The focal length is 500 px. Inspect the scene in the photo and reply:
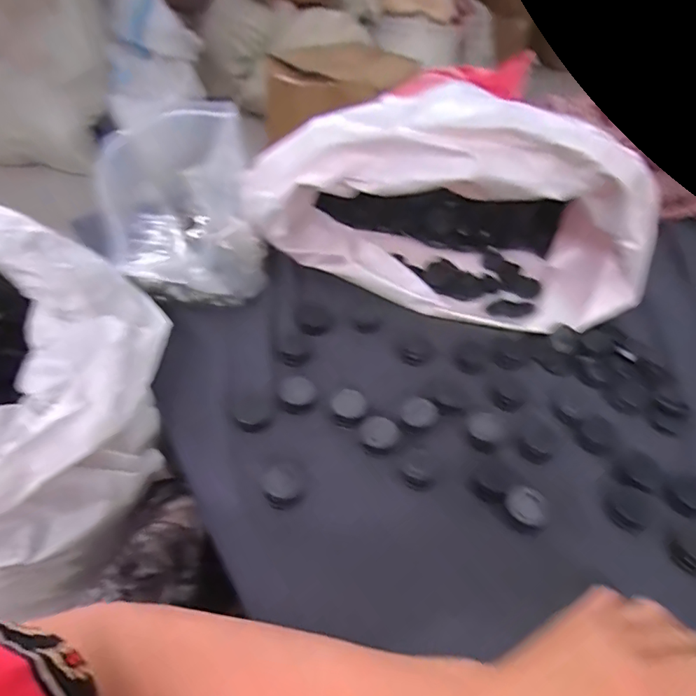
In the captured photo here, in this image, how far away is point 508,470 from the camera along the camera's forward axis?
0.449 meters

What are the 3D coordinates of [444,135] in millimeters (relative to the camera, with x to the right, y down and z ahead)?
(96, -211, 497)

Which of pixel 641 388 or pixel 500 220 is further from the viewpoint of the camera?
pixel 500 220

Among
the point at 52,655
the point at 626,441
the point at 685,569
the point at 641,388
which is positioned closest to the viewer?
the point at 52,655

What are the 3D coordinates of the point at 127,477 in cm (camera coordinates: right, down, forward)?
(-19.8, 11.7, 44.9)

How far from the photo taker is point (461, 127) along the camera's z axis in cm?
48.8

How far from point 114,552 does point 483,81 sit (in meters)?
0.909

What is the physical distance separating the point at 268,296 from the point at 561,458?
0.358 m

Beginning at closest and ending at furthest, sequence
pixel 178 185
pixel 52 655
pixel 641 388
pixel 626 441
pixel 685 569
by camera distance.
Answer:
1. pixel 52 655
2. pixel 685 569
3. pixel 626 441
4. pixel 641 388
5. pixel 178 185

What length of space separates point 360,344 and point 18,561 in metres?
0.366

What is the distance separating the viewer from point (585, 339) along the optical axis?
0.577 metres

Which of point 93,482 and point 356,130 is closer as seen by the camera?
point 93,482

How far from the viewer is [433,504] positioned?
0.423m

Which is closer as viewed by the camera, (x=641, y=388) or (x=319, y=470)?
(x=319, y=470)

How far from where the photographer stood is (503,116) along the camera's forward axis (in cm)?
48.6

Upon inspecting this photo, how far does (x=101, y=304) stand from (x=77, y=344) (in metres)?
0.071

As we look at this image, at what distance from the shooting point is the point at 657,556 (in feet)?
1.330

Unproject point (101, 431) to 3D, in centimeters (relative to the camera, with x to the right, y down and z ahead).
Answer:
(-19.7, 6.7, 39.8)

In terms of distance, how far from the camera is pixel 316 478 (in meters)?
0.423

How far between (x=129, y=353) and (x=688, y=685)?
1.412 feet

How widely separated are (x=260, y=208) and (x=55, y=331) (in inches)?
9.24

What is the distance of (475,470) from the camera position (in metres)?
0.446

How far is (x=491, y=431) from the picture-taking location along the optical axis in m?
0.478
